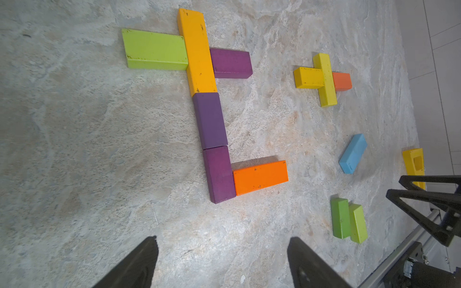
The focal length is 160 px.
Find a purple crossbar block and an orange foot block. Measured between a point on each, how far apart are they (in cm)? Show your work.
Purple crossbar block: pixel (207, 103), depth ~ 18.1 cm
Orange foot block: pixel (253, 178), depth ~ 20.0 cm
Gap across the image ~ 9.9 cm
Depth gap = 20.0 - 18.1 = 1.9 cm
Straight-line distance = sqrt(gap across the image**2 + depth gap**2) = sqrt(9.9**2 + 1.9**2) = 10.1 cm
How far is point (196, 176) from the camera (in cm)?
18.3
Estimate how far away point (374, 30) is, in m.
0.414
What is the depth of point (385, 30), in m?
0.442
